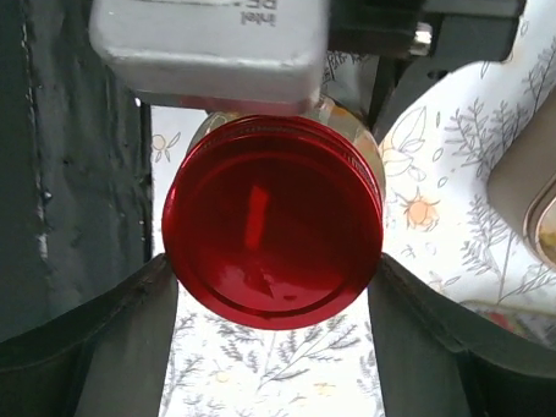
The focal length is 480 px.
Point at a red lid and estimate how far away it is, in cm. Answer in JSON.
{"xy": [271, 218], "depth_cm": 13.1}
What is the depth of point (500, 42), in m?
0.131
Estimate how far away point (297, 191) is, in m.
0.127
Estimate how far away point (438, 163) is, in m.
0.255
